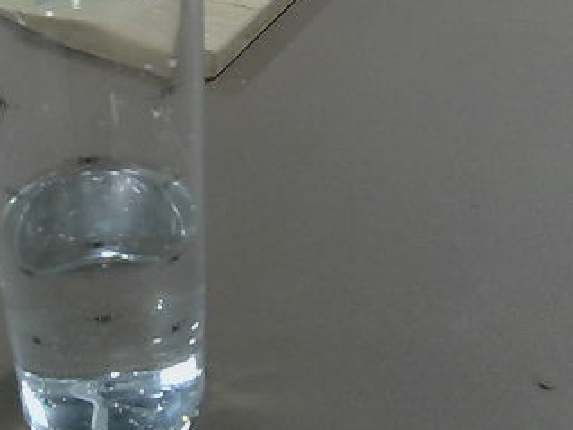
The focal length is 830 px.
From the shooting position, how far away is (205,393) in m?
0.274

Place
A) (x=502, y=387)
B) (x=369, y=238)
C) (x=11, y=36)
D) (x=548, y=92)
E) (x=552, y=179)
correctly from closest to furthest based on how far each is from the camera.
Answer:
(x=11, y=36) → (x=502, y=387) → (x=369, y=238) → (x=552, y=179) → (x=548, y=92)

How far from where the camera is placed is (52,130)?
18.8cm

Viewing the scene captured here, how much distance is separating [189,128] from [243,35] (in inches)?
10.79

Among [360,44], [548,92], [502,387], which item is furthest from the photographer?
[360,44]

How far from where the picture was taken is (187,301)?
23.4 centimetres

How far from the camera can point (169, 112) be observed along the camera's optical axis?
19.7 cm

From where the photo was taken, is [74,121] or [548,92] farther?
[548,92]

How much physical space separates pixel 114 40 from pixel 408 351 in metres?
0.163

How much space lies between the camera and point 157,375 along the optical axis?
0.782 feet

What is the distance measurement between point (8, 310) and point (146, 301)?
0.137 ft

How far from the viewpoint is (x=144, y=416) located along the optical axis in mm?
244

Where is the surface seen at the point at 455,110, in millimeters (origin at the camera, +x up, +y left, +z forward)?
(53, -84, 434)

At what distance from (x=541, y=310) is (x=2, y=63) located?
0.712ft

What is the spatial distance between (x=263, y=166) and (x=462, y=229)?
0.092 m

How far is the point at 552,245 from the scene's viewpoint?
13.71 inches

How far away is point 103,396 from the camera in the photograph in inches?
9.20

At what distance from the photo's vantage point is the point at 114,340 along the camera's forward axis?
0.224 meters

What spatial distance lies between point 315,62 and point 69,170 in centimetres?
29.6

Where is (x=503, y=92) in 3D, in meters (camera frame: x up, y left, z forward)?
(0.064, -0.112, 0.452)

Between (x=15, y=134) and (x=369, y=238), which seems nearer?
(x=15, y=134)

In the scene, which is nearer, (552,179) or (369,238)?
(369,238)

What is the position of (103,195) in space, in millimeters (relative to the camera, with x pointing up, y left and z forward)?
(5, 45, 200)
